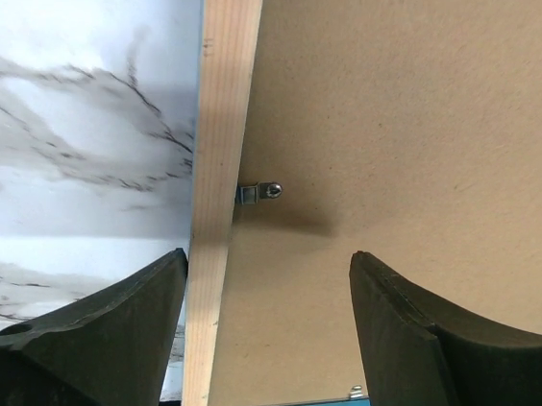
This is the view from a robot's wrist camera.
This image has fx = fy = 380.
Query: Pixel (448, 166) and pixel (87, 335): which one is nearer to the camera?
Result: pixel (87, 335)
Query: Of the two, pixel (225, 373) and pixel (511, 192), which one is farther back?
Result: pixel (225, 373)
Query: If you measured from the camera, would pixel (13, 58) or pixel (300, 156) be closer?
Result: pixel (13, 58)
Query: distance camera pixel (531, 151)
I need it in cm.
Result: 15.6 cm
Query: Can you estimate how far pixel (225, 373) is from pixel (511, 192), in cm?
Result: 17.7 cm
